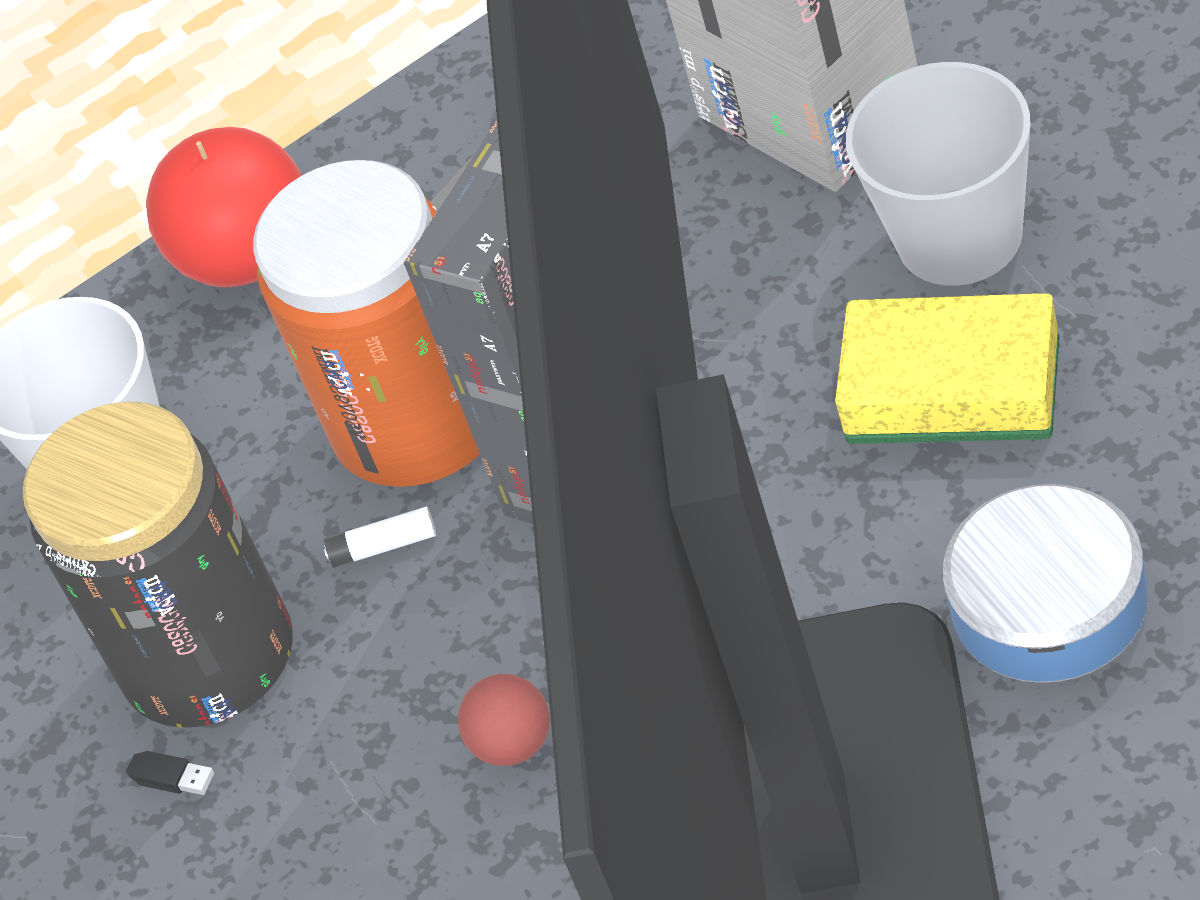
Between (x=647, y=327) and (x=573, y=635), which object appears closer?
(x=573, y=635)

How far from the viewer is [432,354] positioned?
155.1 cm

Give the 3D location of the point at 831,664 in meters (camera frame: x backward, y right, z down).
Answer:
(-1.493, 0.100, 0.092)

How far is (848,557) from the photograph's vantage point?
153.8cm

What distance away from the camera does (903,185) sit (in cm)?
163.7

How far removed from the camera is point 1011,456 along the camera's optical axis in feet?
5.093

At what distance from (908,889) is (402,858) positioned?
0.224 meters

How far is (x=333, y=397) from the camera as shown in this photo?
1.567 metres

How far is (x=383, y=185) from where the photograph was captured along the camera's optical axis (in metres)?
1.540

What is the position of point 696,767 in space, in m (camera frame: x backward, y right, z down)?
(-1.146, 0.032, 0.105)

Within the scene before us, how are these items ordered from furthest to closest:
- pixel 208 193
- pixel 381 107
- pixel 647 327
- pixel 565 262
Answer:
1. pixel 381 107
2. pixel 208 193
3. pixel 647 327
4. pixel 565 262

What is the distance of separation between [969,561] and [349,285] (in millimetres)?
293

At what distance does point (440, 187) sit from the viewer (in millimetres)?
1731

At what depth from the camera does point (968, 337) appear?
1559 millimetres

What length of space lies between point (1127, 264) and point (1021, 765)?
0.900 feet

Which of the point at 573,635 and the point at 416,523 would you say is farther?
the point at 416,523

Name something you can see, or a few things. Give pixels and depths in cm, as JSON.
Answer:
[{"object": "battery", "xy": [379, 537], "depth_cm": 158.6}, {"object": "cup", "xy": [944, 153], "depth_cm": 163.6}]

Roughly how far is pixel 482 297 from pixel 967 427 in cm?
24.5
